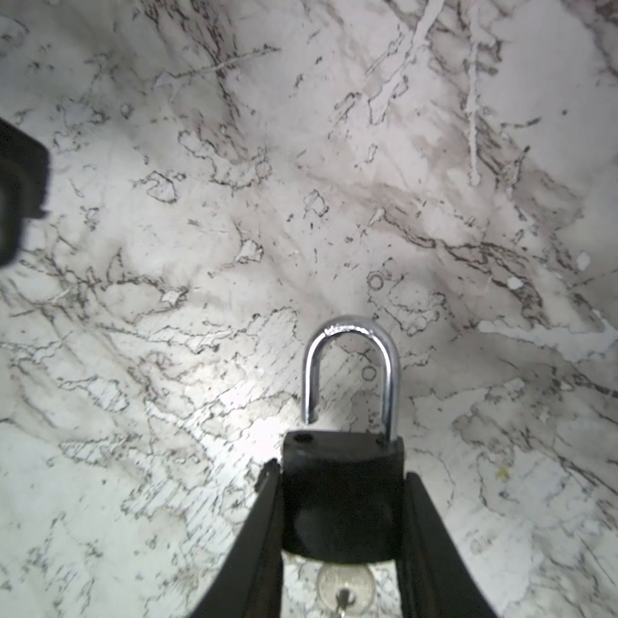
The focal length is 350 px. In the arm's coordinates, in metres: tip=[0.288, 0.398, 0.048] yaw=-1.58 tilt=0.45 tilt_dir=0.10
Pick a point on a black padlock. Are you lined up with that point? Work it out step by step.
Black padlock: pixel (342, 498)
Where the gripper would land: (345, 493)
Gap right in the picture ~ 0.000 m
Gap up in the picture ~ 0.004 m
Picture right, in the arm's axes = (cos(yaw), sin(yaw)) = (cos(-1.58), sin(-1.58)) = (-0.009, -1.000)
Picture up, in the arm's axes = (-sin(yaw), cos(yaw)) = (1.000, -0.009)
Move = gap right * picture right + gap up * picture up = 0.000 * (-0.009, -1.000) + 0.004 * (1.000, -0.009) = (0.004, 0.000) m
New position = tip + move = (0.288, 0.398) + (0.004, 0.000) = (0.292, 0.398) m
Length of the move = sqrt(0.004**2 + 0.000**2) = 0.004 m
Lined up (within 0.02 m)? 0.004 < 0.02, so yes
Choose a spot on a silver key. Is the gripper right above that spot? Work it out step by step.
Silver key: pixel (346, 585)
Where the gripper would land: (345, 493)
Gap right in the picture ~ 0.000 m
Gap up in the picture ~ -0.018 m
Picture right, in the arm's axes = (cos(yaw), sin(yaw)) = (cos(-1.58), sin(-1.58)) = (-0.009, -1.000)
Picture up, in the arm's axes = (-sin(yaw), cos(yaw)) = (1.000, -0.009)
Move = gap right * picture right + gap up * picture up = 0.000 * (-0.009, -1.000) + (-0.018) * (1.000, -0.009) = (-0.018, 0.000) m
New position = tip + move = (0.288, 0.398) + (-0.018, 0.000) = (0.270, 0.398) m
Length of the move = sqrt((-0.018)**2 + 0.000**2) = 0.018 m
Lined up (within 0.02 m)? 0.018 < 0.02, so yes
